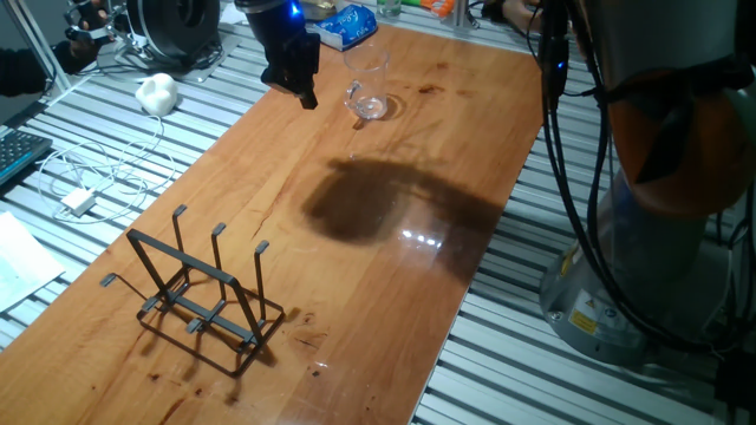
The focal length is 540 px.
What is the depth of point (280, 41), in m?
0.733
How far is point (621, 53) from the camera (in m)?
0.491
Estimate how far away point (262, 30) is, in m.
0.725
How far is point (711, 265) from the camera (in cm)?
66.5
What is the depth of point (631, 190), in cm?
53.0
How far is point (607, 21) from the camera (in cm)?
49.1
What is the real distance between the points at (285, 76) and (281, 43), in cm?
6.0
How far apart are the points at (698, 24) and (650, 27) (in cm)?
3.6
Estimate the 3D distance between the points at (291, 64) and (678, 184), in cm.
51.9
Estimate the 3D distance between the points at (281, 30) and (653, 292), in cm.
57.9
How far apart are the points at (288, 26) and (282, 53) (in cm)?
4.3
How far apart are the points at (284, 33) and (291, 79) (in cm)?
9.1
